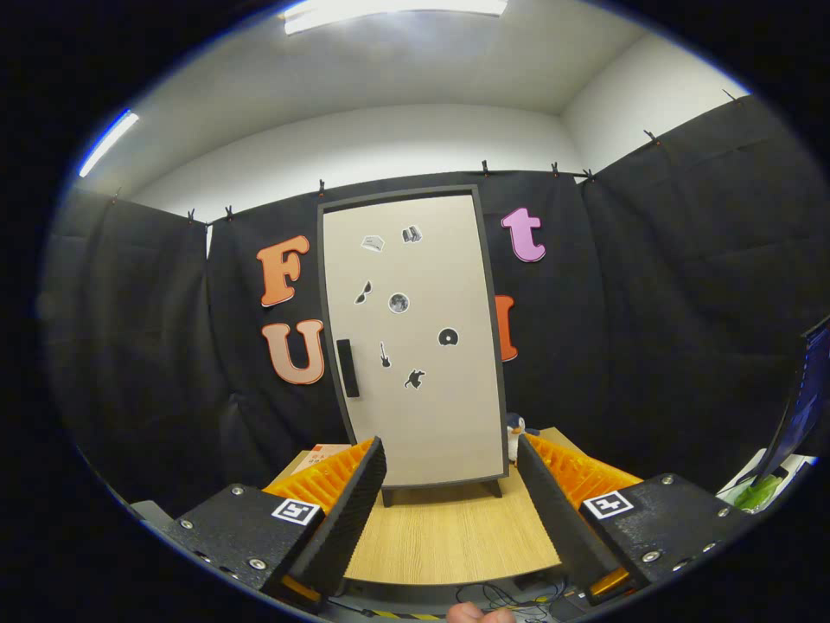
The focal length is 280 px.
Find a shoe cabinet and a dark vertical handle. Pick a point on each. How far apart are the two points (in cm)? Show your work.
Shoe cabinet: at (414, 337), depth ≈ 59.1 cm
Dark vertical handle: at (347, 368), depth ≈ 57.0 cm
Difference in the image plane ≈ 16.0 cm
Depth difference = 59.1 - 57.0 = 2.1 cm
Distance = √(difference in the image plane² + depth difference²) = √(16.0² + 2.1²) = 16.1 cm
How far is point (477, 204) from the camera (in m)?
0.58
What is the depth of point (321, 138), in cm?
128.3
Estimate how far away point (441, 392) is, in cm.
59.8
